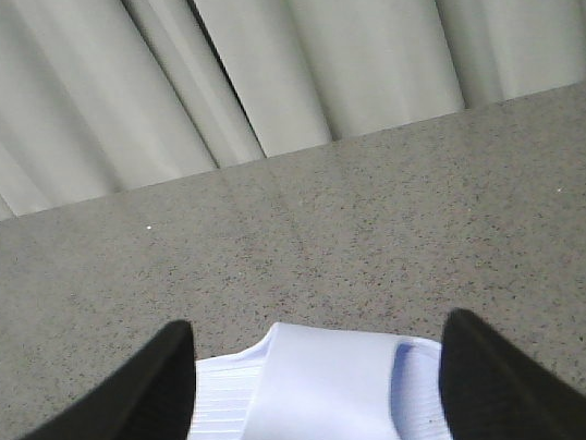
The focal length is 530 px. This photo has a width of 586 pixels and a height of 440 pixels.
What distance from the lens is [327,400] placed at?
0.29 meters

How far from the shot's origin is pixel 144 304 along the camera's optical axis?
20.78 inches

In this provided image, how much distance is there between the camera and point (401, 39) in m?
0.59

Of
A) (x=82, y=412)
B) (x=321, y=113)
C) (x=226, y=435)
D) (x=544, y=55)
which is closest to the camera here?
(x=82, y=412)

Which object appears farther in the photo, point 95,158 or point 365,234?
point 95,158

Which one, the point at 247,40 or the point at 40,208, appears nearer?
the point at 247,40

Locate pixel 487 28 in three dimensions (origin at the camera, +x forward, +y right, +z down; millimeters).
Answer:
(575, 213, -210)

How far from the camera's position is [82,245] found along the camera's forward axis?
0.69 metres

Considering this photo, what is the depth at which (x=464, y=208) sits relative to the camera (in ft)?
1.52

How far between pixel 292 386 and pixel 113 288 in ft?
1.11

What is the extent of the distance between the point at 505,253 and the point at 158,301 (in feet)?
1.05

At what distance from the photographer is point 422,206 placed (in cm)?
49.0

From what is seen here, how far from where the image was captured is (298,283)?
46.4cm

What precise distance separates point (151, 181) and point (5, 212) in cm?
27.2

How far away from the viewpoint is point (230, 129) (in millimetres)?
705

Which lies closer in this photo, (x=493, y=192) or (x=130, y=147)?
(x=493, y=192)

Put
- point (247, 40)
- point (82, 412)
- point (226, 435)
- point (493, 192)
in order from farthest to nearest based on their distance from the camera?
1. point (247, 40)
2. point (493, 192)
3. point (226, 435)
4. point (82, 412)

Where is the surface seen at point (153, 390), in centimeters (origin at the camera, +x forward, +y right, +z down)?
(8.8, -2.2, 2.7)

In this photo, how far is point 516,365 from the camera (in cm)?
8.7

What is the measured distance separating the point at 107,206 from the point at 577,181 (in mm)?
603

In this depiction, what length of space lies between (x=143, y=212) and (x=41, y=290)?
149 millimetres

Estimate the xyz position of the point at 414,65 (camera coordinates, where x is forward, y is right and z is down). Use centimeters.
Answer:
(60.2, 13.9, -17.6)

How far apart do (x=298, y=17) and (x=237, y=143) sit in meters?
0.18
